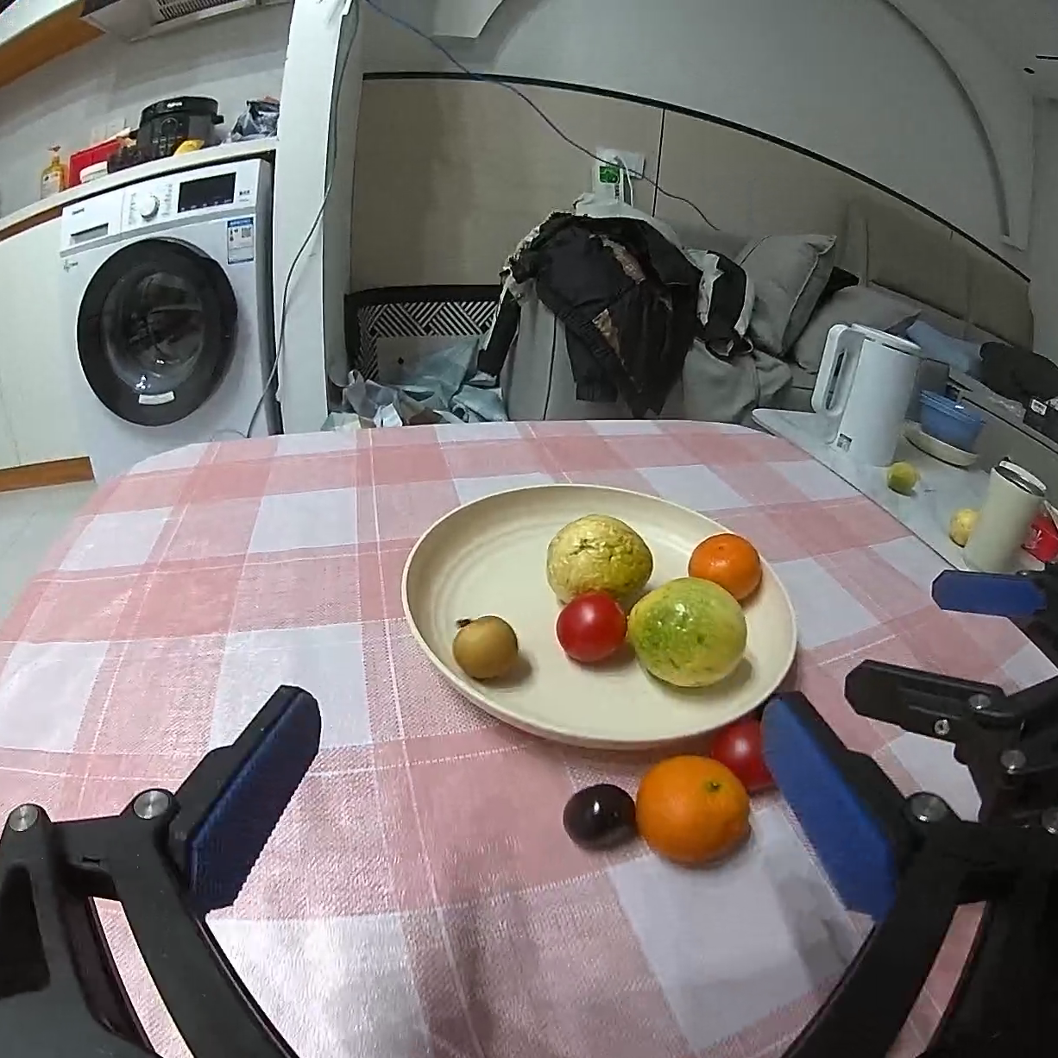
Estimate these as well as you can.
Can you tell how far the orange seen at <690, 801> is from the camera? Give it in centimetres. 15.5 centimetres
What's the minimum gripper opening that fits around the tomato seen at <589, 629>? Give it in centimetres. 3.2 centimetres
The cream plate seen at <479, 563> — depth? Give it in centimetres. 30.2 centimetres
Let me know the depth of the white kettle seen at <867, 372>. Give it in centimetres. 72.7 centimetres
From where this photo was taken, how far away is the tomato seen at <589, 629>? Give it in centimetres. 23.6 centimetres
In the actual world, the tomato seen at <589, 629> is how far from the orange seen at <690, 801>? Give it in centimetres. 9.7 centimetres
